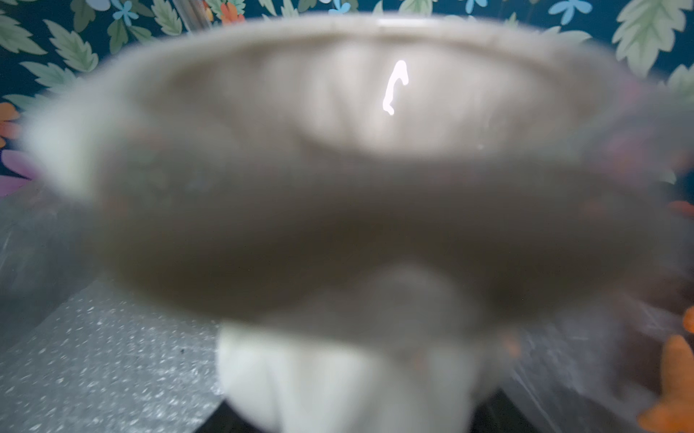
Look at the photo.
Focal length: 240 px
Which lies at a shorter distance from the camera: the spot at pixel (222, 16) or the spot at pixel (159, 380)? the spot at pixel (159, 380)
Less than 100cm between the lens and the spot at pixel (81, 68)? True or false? true
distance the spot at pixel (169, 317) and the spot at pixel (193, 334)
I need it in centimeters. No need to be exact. about 3cm
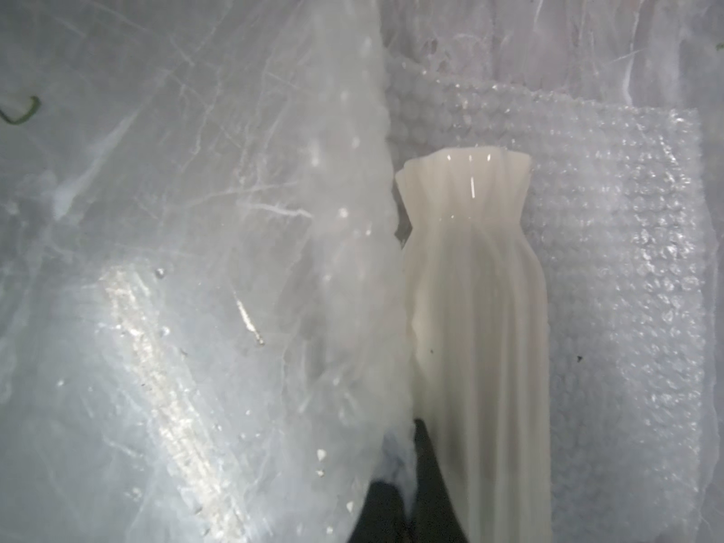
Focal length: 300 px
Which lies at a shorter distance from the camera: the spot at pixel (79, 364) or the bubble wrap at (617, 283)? the spot at pixel (79, 364)
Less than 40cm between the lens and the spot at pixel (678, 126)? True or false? true
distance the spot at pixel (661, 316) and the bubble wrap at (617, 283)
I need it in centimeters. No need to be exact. about 5cm
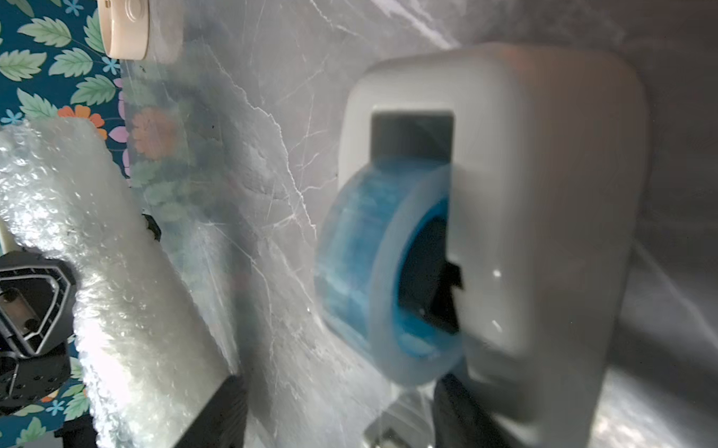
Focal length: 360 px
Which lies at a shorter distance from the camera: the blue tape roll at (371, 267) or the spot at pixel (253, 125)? the blue tape roll at (371, 267)
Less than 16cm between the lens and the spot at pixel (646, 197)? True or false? true
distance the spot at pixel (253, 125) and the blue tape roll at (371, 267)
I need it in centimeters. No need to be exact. about 19cm
